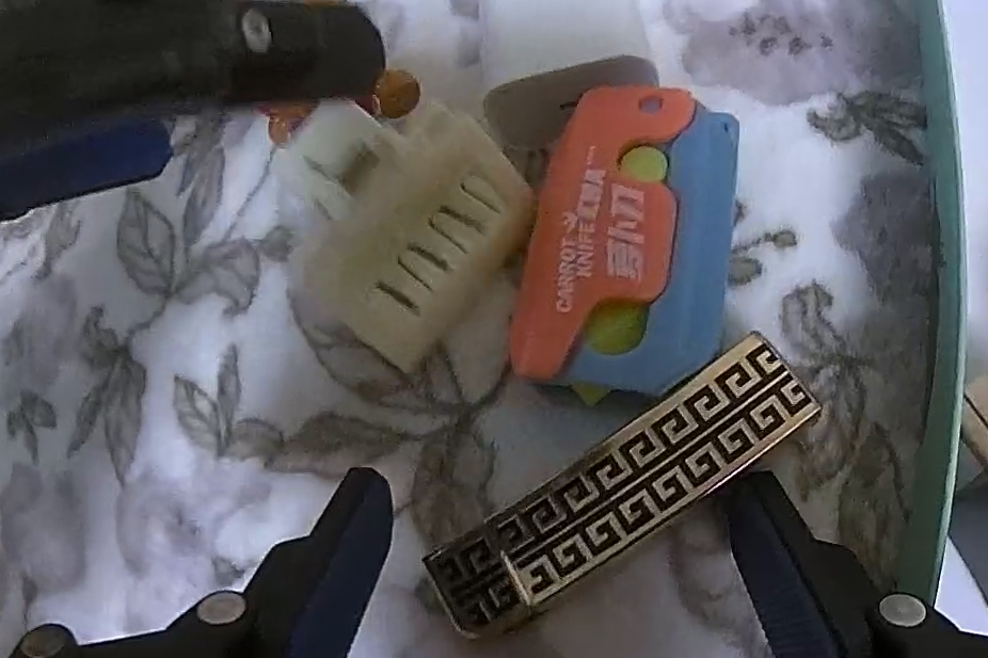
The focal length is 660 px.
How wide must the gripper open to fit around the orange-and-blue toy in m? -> That'd be about 0.040 meters.
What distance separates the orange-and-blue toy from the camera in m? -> The camera is 0.124 meters from the orange-and-blue toy.
